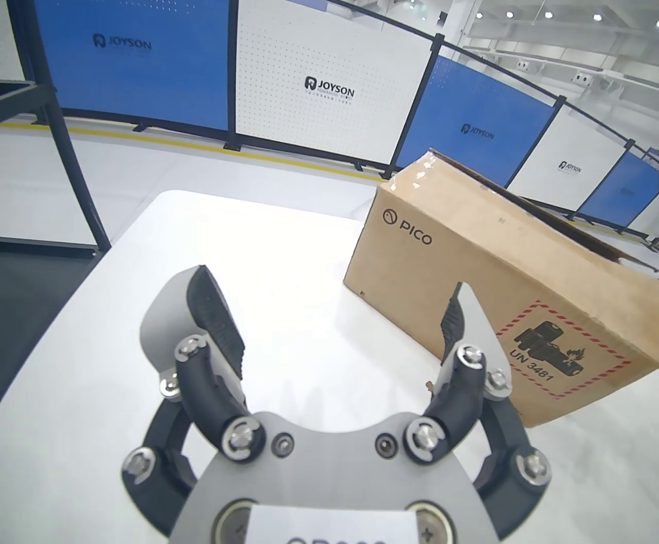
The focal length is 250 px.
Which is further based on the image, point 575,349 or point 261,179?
point 261,179

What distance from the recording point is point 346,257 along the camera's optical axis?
17.15 inches

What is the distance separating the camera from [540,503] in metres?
0.231

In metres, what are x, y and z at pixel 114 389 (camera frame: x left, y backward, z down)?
(0.207, -0.216, 0.109)

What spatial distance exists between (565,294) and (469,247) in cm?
8.6

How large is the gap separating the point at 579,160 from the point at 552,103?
906 mm

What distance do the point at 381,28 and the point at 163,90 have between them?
5.538ft

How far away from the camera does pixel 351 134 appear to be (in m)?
2.203

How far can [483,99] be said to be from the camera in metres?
2.120

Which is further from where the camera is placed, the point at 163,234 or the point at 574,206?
the point at 574,206

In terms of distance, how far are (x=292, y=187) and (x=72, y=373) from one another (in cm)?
184.6

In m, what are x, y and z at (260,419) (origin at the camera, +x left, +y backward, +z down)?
(0.020, -0.063, 0.039)

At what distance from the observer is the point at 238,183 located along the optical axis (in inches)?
68.66

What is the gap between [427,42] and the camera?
5.860ft

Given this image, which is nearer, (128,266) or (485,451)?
(485,451)

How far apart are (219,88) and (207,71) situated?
0.126 meters

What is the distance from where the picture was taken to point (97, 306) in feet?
0.863

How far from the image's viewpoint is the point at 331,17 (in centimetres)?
162.1

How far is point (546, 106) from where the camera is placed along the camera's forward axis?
2.193 m

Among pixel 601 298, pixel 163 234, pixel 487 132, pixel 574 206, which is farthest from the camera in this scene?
pixel 574 206

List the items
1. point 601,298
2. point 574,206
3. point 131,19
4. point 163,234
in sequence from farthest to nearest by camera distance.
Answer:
point 574,206 > point 131,19 > point 163,234 > point 601,298

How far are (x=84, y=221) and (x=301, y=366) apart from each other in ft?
4.976

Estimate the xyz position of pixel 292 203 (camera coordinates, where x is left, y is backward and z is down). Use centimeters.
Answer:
(30.3, -173.5, -48.3)
